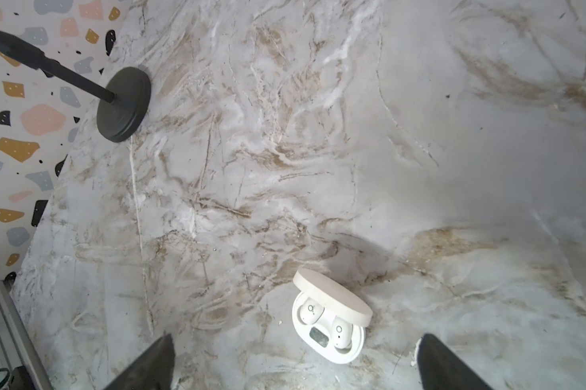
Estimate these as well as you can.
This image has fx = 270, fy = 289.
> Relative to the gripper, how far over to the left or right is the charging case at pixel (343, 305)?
Right 3.1 cm
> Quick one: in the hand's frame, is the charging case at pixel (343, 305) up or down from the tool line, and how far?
Down 4.5 cm
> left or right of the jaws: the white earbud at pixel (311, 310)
Right
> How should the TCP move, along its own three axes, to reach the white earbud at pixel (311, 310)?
Right 1.4 cm, down 7.6 cm, forward 8.4 cm
